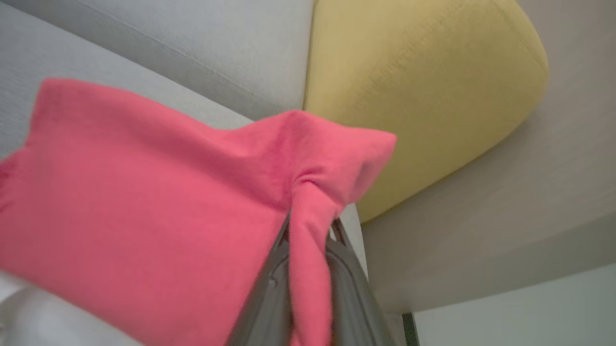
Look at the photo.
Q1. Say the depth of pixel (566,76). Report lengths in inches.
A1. 15.7 in

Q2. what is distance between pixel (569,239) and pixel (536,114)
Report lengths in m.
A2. 0.230 m

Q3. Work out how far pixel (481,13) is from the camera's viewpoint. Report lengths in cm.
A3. 31.3 cm

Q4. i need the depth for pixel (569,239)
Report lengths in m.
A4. 0.348 m

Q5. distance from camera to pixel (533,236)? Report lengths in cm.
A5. 36.3 cm

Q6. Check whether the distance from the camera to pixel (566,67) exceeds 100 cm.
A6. nope

